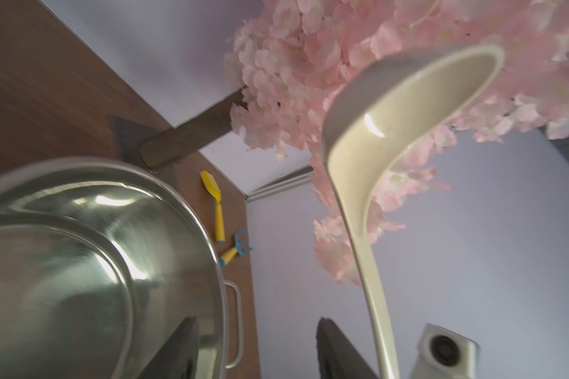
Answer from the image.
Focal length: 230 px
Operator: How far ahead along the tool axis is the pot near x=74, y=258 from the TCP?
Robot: 15.3 cm
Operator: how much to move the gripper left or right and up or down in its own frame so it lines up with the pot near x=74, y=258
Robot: Left 22.7 cm, down 11.5 cm
